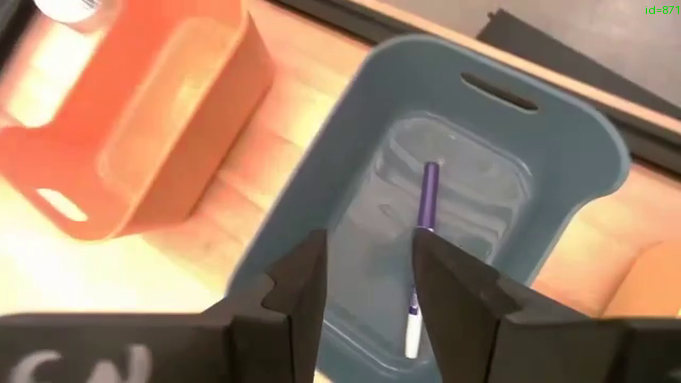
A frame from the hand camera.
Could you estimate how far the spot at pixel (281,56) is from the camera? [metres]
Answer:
0.299 meters from the camera.
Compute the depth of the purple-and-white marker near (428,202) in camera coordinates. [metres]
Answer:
It's 0.247 meters away.
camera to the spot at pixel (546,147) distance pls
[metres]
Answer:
Around 0.208 meters.
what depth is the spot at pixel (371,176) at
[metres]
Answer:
About 0.262 meters.
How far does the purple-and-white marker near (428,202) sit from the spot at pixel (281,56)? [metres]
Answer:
It comes to 0.177 meters.
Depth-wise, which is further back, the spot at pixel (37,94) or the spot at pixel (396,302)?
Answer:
The farther one is the spot at pixel (37,94).
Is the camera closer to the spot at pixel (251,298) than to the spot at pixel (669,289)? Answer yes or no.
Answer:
yes
